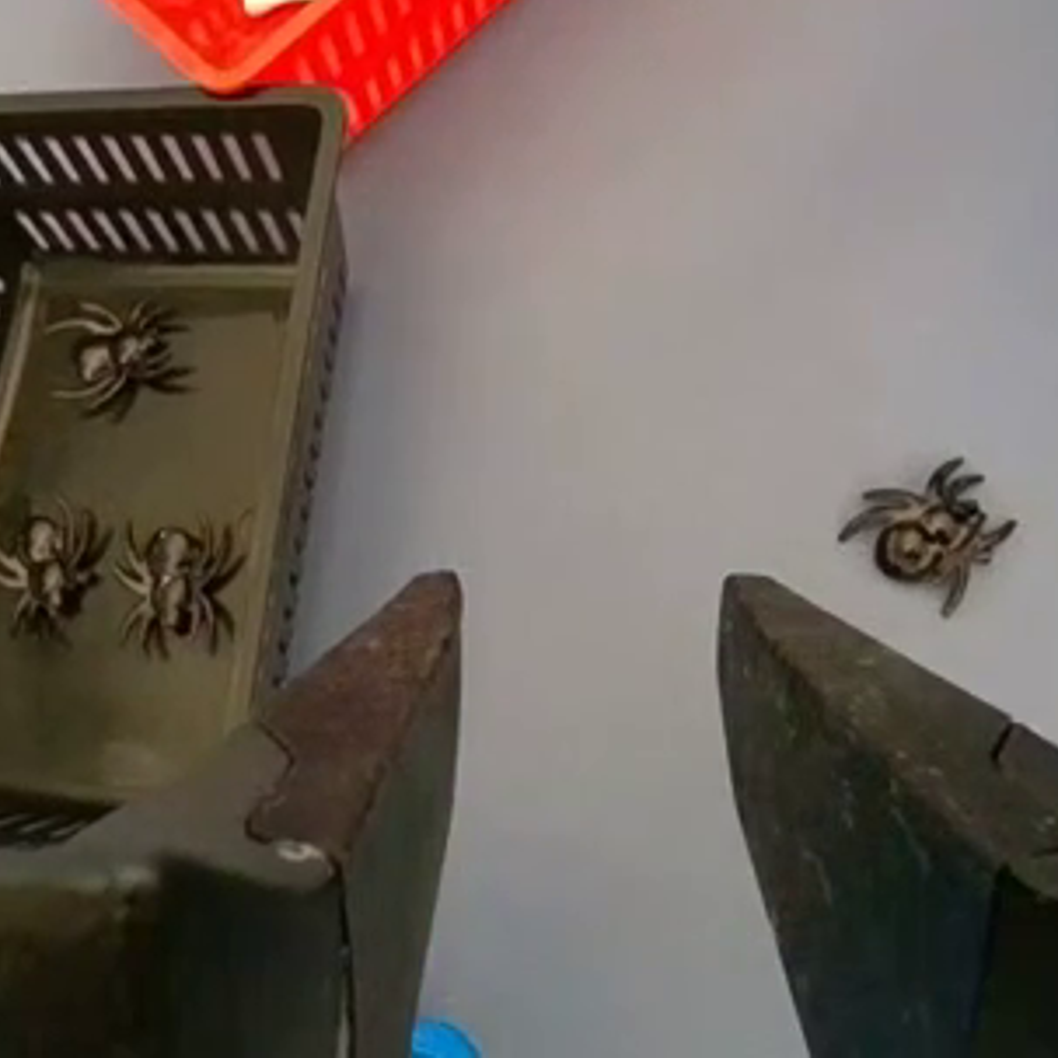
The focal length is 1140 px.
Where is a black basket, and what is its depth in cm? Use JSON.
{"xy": [36, 466], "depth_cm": 26.9}
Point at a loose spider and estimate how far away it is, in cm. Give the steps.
Position in the image: (927, 532)
Edges: (884, 489), (985, 563)
Apparent span = sqrt((985 - 884)**2 + (563 - 489)**2) = 125 px
Actual span ~ 2.4 cm
Distance = focal length * actual span / apparent span = 1140 * 2.4 / 125 = 21.9 cm
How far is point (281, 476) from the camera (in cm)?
20.4
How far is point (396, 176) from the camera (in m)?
0.277
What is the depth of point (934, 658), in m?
0.219
